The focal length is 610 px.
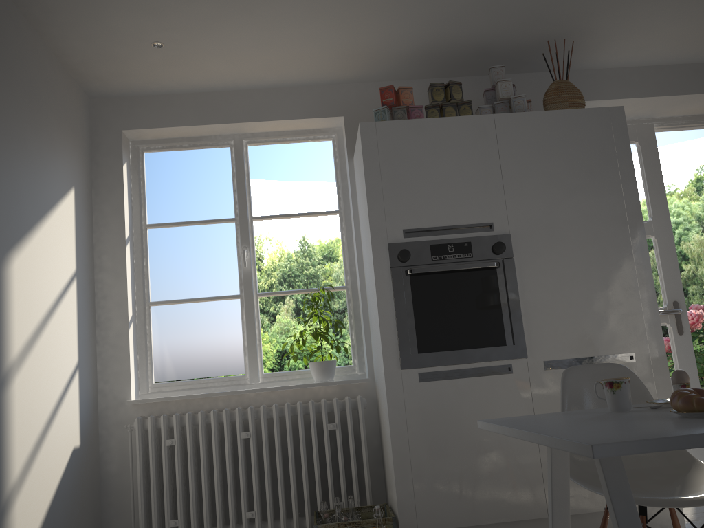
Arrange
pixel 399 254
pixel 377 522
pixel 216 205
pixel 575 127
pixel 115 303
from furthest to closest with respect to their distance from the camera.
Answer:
1. pixel 216 205
2. pixel 115 303
3. pixel 575 127
4. pixel 399 254
5. pixel 377 522

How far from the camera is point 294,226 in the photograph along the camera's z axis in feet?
40.8

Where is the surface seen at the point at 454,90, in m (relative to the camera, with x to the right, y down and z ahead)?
(0.53, -1.03, 3.16)

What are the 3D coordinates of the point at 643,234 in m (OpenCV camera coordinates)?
(1.46, -0.27, 3.05)

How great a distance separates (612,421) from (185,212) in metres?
2.81

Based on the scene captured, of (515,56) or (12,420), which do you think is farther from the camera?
(515,56)

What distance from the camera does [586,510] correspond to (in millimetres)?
2815

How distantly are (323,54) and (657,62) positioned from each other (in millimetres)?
2081

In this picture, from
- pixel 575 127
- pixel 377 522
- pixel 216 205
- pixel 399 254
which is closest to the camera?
pixel 377 522

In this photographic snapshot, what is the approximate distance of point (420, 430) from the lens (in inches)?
111

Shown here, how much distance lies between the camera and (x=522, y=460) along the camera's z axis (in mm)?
2834

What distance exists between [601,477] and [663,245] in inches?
119

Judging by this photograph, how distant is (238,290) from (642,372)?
221 centimetres

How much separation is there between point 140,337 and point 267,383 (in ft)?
2.53

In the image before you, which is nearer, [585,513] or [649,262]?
[585,513]

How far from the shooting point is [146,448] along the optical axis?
320 centimetres

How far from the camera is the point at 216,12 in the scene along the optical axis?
112 inches

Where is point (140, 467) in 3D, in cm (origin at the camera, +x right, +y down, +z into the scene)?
(-107, 91, 308)

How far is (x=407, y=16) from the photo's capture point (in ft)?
9.88

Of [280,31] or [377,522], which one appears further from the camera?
[280,31]

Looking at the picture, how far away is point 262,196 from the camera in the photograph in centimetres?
1229

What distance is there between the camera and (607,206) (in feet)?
10.0

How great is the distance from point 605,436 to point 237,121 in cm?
290
